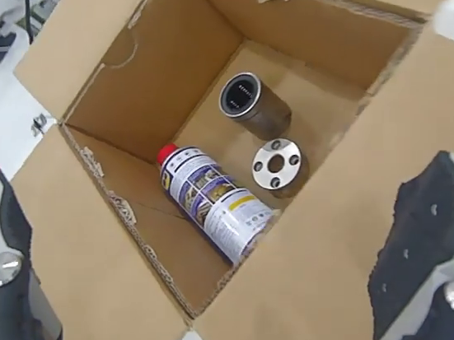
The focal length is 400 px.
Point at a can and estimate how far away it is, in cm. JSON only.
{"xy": [214, 201], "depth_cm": 39.4}
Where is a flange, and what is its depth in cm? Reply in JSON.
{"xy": [277, 166], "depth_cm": 42.4}
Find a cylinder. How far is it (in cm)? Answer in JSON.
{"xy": [255, 107], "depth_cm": 39.9}
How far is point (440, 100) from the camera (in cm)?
20.3
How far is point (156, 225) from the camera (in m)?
0.352
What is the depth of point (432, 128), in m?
0.200
